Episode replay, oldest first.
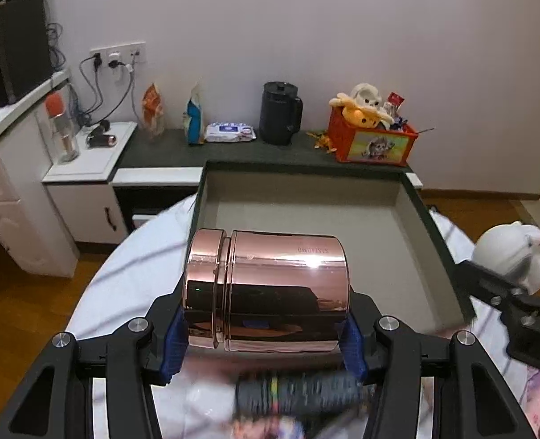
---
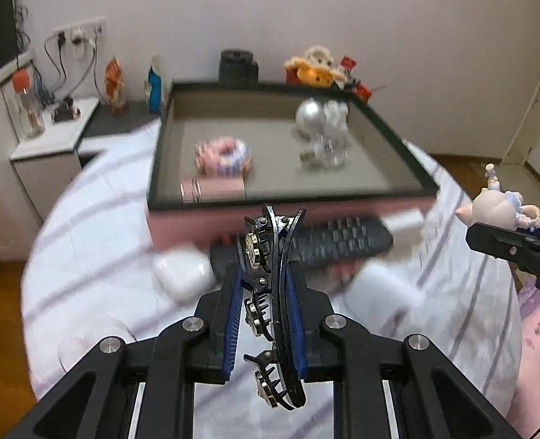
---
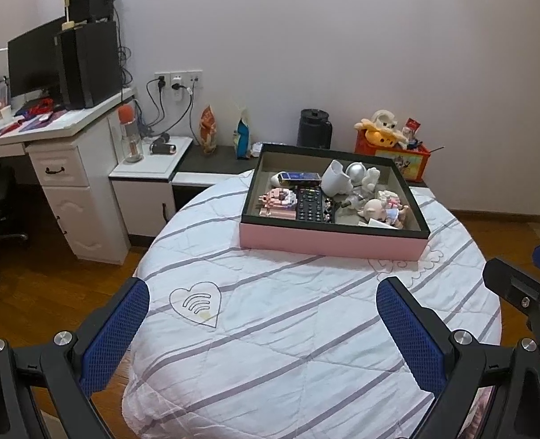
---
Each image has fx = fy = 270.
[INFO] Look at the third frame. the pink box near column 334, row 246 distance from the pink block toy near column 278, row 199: 0.130 m
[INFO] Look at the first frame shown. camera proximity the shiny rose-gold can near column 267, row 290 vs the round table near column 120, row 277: The shiny rose-gold can
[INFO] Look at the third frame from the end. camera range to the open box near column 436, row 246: 0.282 m
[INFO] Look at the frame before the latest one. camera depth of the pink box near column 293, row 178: 0.305 m
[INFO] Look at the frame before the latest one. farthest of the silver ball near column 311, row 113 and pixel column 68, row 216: The silver ball near column 311, row 113
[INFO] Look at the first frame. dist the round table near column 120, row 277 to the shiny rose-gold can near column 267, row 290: 0.243 m
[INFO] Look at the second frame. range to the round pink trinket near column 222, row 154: 0.279 m
